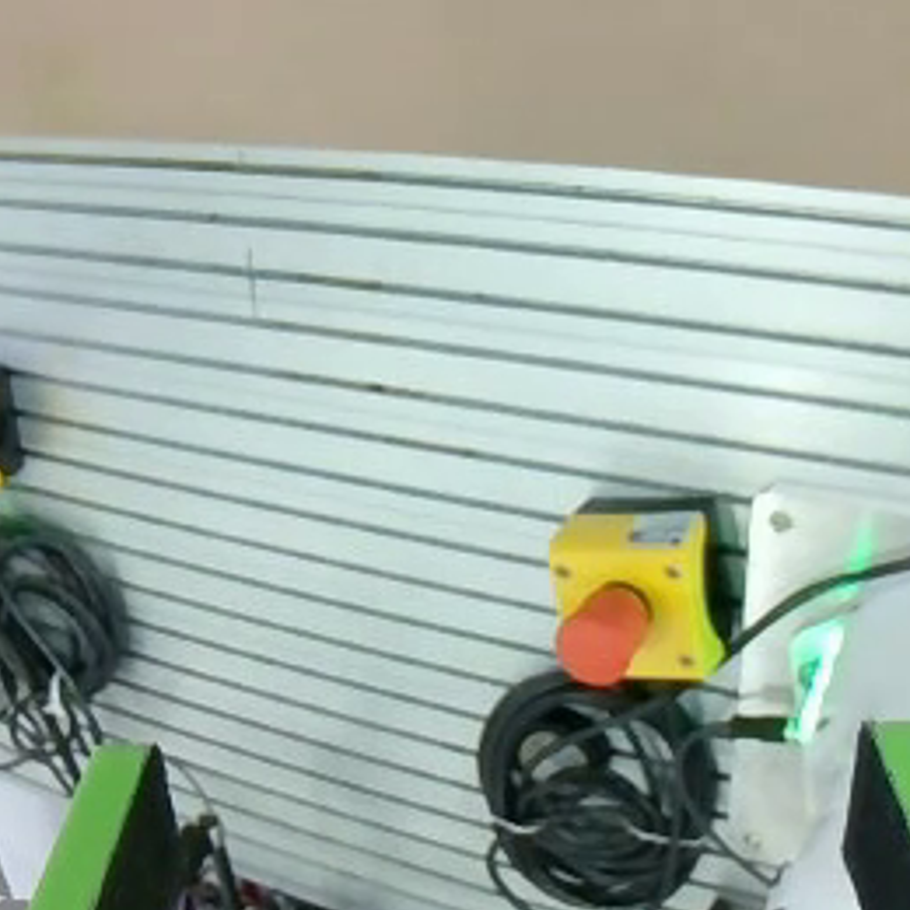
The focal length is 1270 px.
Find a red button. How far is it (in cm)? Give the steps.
Pixel: (600, 638)
Opposite edges: (579, 676), (626, 590)
Span in pixels = √((626 − 579)² + (676 − 590)²) = 98 px
Actual span ≈ 4.6 cm
Depth = focal length × actual span ÷ span in pixels = 1270 × 4.6 ÷ 98 = 59.6 cm
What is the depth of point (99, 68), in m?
0.512
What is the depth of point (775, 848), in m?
0.676
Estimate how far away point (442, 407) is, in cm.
68.1
